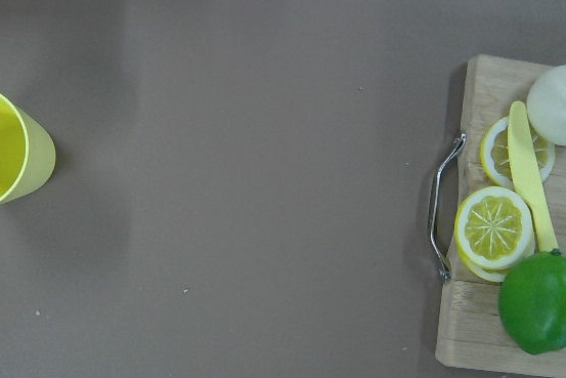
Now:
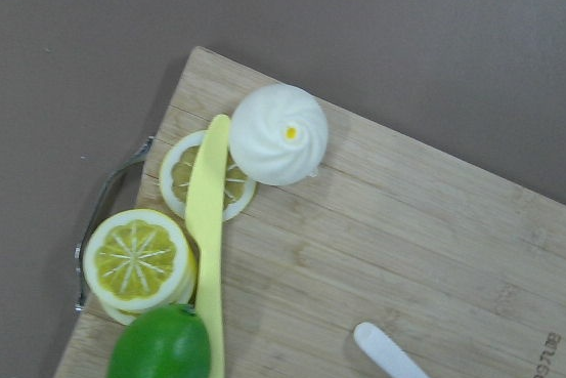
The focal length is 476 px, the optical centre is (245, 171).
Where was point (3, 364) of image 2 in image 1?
[393, 339]
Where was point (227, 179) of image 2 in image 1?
[535, 150]
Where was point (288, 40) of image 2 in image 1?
[533, 33]
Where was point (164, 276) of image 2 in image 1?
[516, 235]
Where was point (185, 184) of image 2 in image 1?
[505, 162]
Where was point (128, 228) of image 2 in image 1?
[482, 204]
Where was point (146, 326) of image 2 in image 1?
[531, 271]
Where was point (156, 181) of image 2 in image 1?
[478, 166]
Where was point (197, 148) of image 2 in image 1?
[505, 131]
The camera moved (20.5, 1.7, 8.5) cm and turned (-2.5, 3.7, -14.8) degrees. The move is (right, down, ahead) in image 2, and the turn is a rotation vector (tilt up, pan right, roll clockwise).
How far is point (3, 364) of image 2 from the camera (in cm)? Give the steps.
Same point in image 1: (393, 339)
Lens distortion: small
Without the rotation = (393, 339) rotated by (2.5, -3.7, 14.8) degrees = (315, 341)
Parallax in x = 315 - 3 = 312 px
Pixels from centre = 315 - 245 = 70 px
Depth = (focal length * move right - pixels from centre * move ahead) / parallax = (476 * 20.5 - 70 * 8.5) / 312 = (9758 - 595) / 312 = 9163 / 312 = 29.4 cm
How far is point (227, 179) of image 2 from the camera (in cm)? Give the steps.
Same point in image 1: (535, 150)
Lens distortion: small
Without the rotation = (535, 150) rotated by (2.5, -3.7, 14.8) degrees = (493, 199)
Parallax in x = 493 - 227 = 266 px
Pixels from centre = 493 - 245 = 248 px
Depth = (focal length * move right - pixels from centre * move ahead) / parallax = (476 * 20.5 - 248 * 8.5) / 266 = (9758 - 2108) / 266 = 7650 / 266 = 28.8 cm
